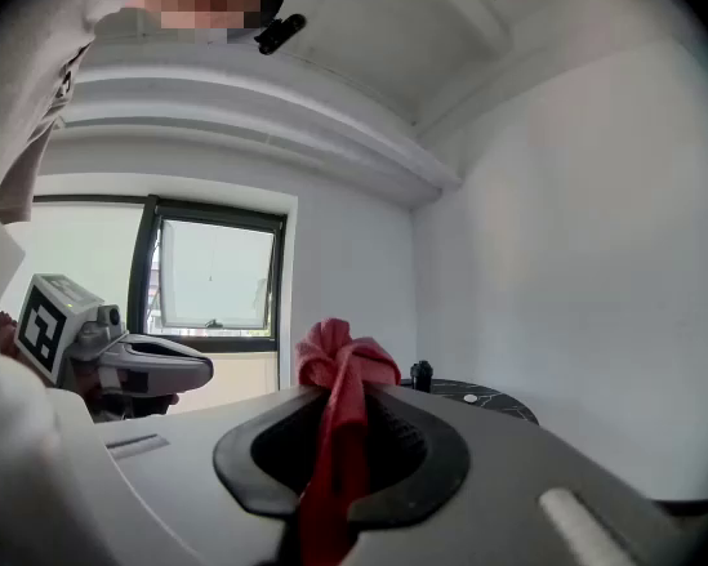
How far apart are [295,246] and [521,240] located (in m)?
1.176

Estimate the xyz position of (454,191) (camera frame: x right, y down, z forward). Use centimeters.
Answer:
(67.7, -61.4, 117.4)

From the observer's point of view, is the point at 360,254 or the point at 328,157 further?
the point at 360,254

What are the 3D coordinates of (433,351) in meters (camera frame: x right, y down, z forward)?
(0.552, 0.466, 1.250)

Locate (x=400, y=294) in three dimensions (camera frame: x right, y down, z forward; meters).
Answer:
(0.335, 0.083, 1.390)

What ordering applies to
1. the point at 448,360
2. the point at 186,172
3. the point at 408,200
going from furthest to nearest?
the point at 408,200 → the point at 448,360 → the point at 186,172

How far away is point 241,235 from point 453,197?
140.6cm

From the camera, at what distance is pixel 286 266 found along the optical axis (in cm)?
109.8

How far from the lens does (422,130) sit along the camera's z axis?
1.381 m

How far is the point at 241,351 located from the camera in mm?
1048

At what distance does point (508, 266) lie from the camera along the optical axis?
874mm

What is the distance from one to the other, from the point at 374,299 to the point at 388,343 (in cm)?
32.6

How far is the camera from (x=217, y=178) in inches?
30.90

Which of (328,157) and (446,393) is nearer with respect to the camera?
(446,393)

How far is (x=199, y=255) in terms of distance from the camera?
0.981 meters

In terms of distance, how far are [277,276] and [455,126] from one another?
164.9cm

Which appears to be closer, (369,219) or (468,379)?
(468,379)

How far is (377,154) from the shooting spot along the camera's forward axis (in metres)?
0.958

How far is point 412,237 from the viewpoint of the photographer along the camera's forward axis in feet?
4.936

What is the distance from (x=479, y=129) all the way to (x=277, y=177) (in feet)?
4.278

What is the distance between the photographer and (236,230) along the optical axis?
1100 mm

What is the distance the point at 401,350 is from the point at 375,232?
852 mm

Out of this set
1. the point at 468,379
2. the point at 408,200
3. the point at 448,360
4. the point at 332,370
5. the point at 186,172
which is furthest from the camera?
the point at 408,200
